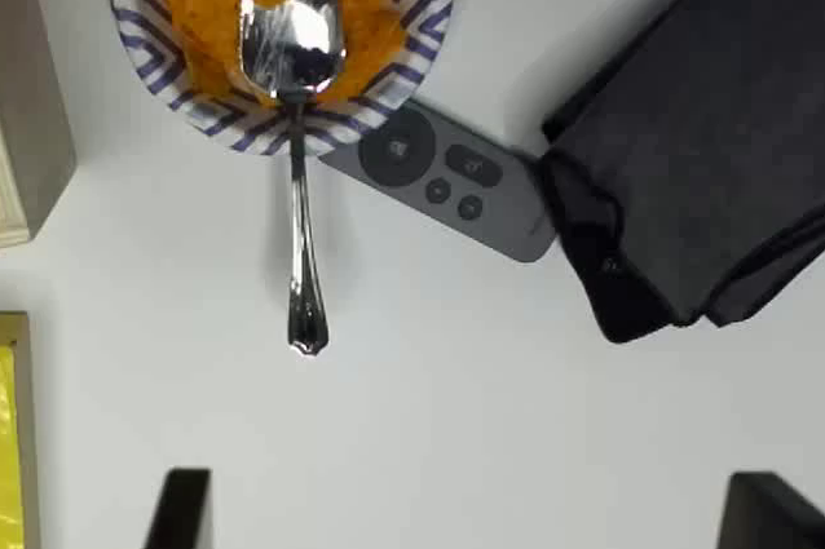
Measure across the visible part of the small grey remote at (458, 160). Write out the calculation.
Actual size: about 4.8 cm
Endpoints: (429, 217), (474, 129)
Size in pixels = sqrt((474 - 429)^2 + (217 - 129)^2) = 99 px
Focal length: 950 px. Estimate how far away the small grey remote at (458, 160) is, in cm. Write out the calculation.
Distance = focal length * actual size / size in pixels = 950 * 4.8 / 99 = 46.1 cm
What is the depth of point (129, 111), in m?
0.46
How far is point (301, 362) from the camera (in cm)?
52.4
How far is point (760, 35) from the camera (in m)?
0.45
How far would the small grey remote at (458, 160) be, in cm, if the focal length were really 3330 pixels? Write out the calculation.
Distance = focal length * actual size / size in pixels = 3330 * 4.8 / 99 = 161.5 cm
